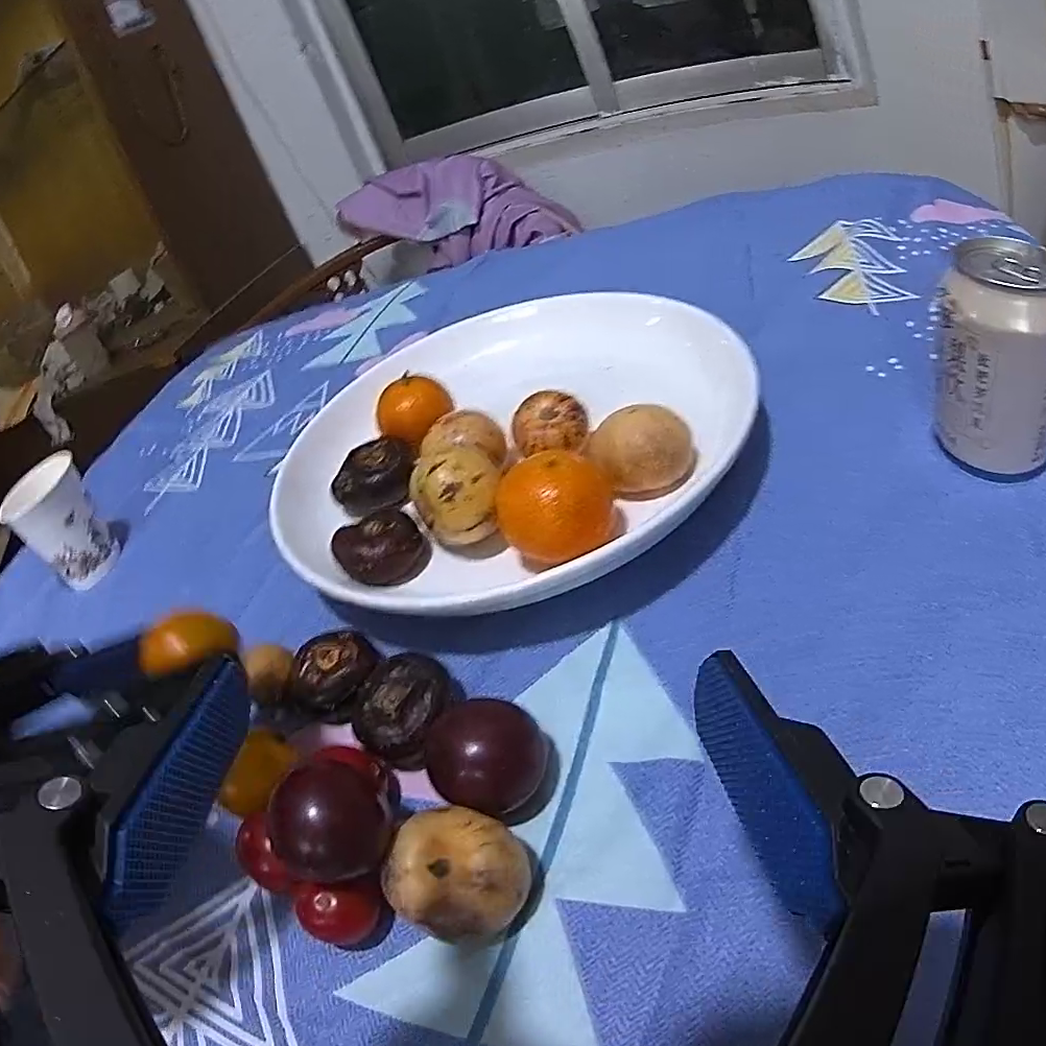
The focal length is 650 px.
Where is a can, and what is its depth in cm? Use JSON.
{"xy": [1006, 311], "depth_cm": 17.2}
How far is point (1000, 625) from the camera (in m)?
0.169
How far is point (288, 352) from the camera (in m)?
0.616
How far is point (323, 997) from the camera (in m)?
0.158
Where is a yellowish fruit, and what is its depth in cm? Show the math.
Location: (461, 429)
Edges: (427, 431), (506, 440)
Size in the image = sqrt((506 - 427)**2 + (440 - 431)**2) = 80 px
Real size ~ 3.9 cm
Depth = focal length * real size / size in the image = 650 * 3.9 / 80 = 31.7 cm
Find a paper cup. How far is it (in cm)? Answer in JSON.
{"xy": [50, 514], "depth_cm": 38.0}
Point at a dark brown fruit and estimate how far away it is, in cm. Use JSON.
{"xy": [409, 688], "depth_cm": 22.5}
